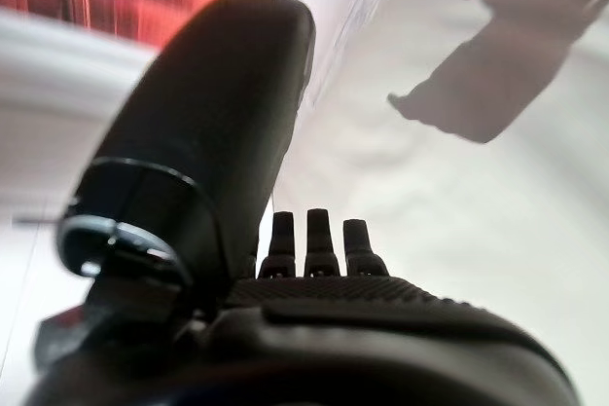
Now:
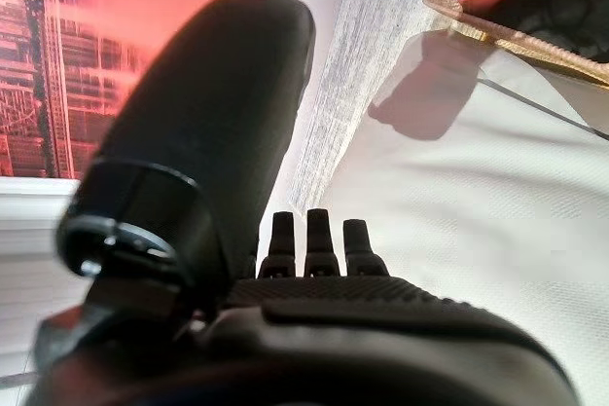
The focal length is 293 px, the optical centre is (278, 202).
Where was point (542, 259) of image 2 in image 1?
[533, 115]
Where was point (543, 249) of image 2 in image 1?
[537, 107]
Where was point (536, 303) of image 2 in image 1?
[511, 151]
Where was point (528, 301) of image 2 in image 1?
[505, 150]
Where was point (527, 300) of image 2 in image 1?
[504, 149]
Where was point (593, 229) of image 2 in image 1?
[594, 94]
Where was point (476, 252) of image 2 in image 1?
[473, 107]
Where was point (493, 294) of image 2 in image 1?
[475, 144]
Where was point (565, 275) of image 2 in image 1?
[549, 129]
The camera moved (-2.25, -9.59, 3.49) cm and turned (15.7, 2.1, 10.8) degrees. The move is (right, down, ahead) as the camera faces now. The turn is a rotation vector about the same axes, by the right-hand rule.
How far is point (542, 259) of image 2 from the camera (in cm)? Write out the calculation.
In image 1: (533, 115)
Lens distortion: small
With the camera's turn undone = (533, 115) rotated by (-15.7, -2.1, -10.8) degrees = (489, 158)
Parallax in y = 158 − 259 = -101 px
Pixels from centre = 158 − 202 = -44 px
Depth = (focal length × move down − pixels from centre × move ahead) / parallax = (293 × (-9.59) − (-44) × 3.49) / (-101) = (-2809.87 − (-153.56)) / (-101) = -2656.31 / (-101) = 26.3 cm
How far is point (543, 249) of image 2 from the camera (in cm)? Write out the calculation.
In image 1: (537, 107)
Lens distortion: small
With the camera's turn undone = (537, 107) rotated by (-15.7, -2.1, -10.8) degrees = (489, 151)
Parallax in y = 151 − 249 = -98 px
Pixels from centre = 151 − 202 = -51 px
Depth = (focal length × move down − pixels from centre × move ahead) / parallax = (293 × (-9.59) − (-51) × 3.49) / (-98) = (-2809.87 − (-177.99)) / (-98) = -2631.88 / (-98) = 26.9 cm
